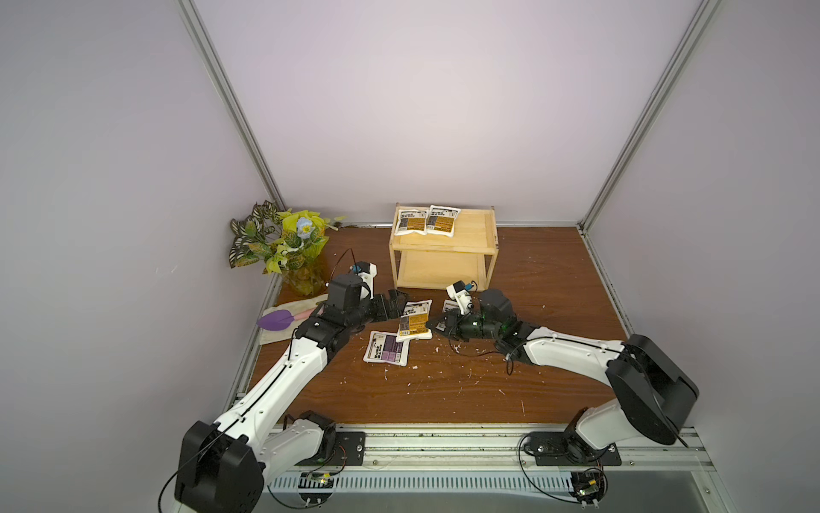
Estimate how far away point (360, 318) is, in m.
0.67
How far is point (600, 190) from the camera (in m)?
1.13
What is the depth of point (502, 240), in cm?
120.5
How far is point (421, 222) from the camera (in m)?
0.93
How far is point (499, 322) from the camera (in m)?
0.68
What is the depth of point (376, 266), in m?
0.77
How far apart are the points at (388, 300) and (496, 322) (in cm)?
24.9
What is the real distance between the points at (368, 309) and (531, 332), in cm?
35.5
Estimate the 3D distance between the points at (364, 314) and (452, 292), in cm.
24.1
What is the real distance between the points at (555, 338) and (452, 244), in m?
0.40
